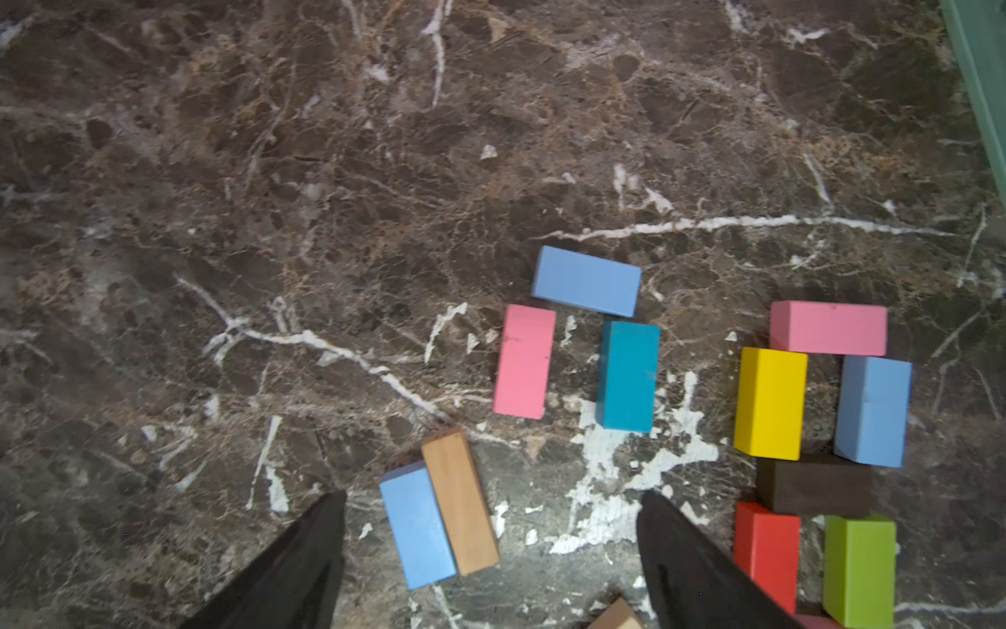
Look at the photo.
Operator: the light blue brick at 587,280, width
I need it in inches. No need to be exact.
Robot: 1 in
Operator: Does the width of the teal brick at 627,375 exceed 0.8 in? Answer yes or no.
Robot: Yes
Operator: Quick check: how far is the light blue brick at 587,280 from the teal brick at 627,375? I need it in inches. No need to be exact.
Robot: 2 in
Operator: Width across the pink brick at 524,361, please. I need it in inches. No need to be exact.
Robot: 1 in
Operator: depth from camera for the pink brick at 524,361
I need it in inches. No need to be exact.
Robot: 8 in
